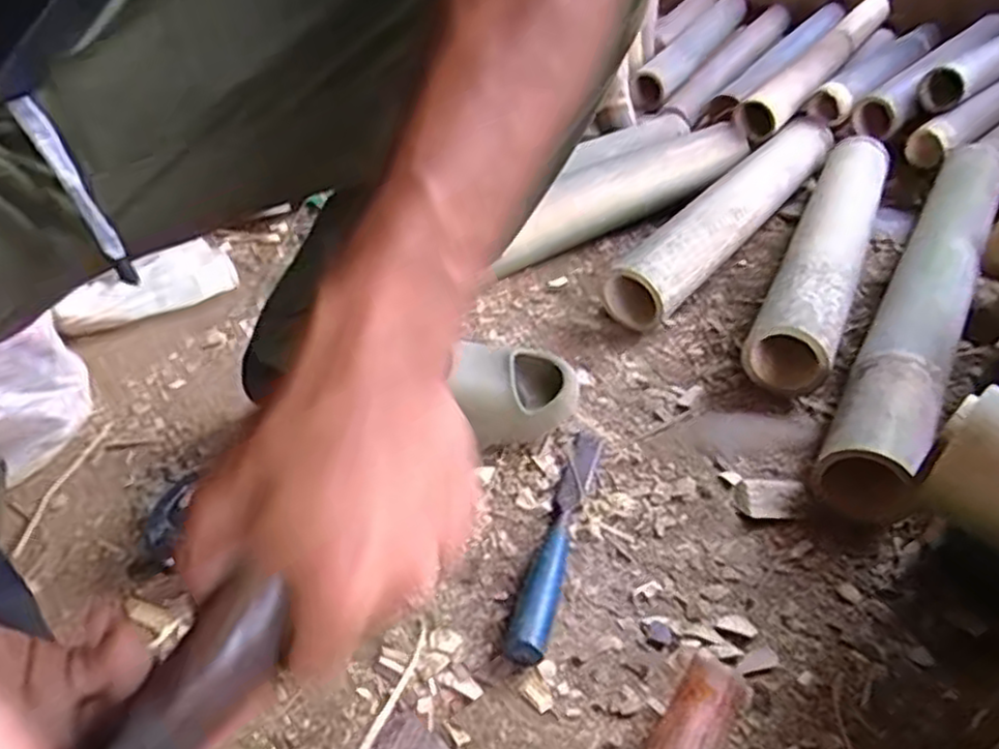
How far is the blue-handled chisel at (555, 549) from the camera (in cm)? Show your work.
Edges: (582, 431), (518, 665)
Physical span ~ 18.1 cm
Span in pixels = sqrt((582 - 518)**2 + (665 - 431)**2) = 243 px
Focal length ~ 770 px
Depth = focal length * physical span / span in pixels = 770 * 18.1 / 243 = 57.4 cm
